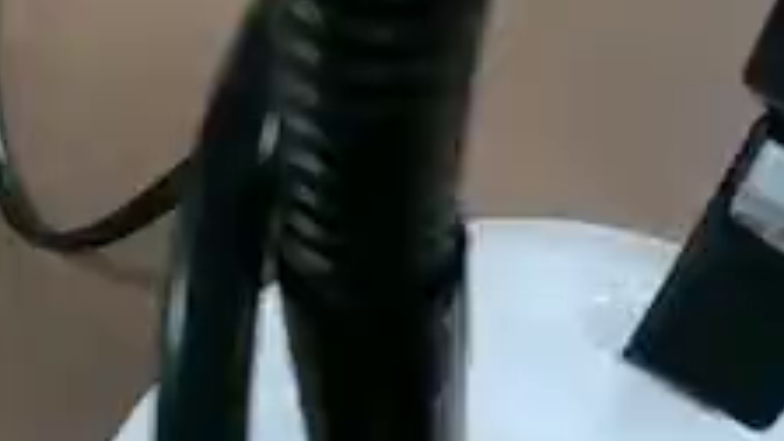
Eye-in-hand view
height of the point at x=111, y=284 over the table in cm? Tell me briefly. It's 0.0 cm up.
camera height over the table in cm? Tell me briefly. It's 20.1 cm up.
